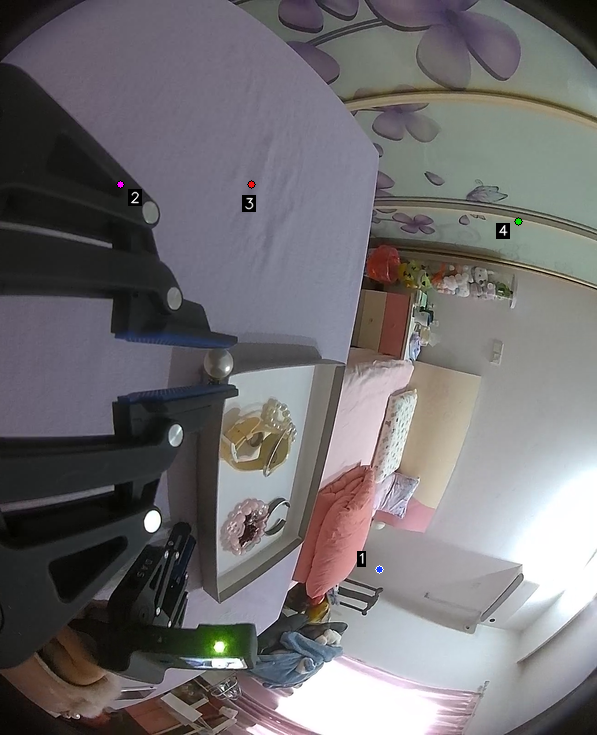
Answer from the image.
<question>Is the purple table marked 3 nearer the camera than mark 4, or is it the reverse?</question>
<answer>Between the purple table marked 3 and mark 4, the one closer to the camera is the purple table marked 3.</answer>
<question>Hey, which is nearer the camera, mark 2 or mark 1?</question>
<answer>Weighing mark 2 against mark 1 for camera distance, the nearer is mark 2.</answer>
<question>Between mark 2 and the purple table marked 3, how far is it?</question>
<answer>The vector from the purple table marked 3 to mark 2 has a length of 212 mm.</answer>
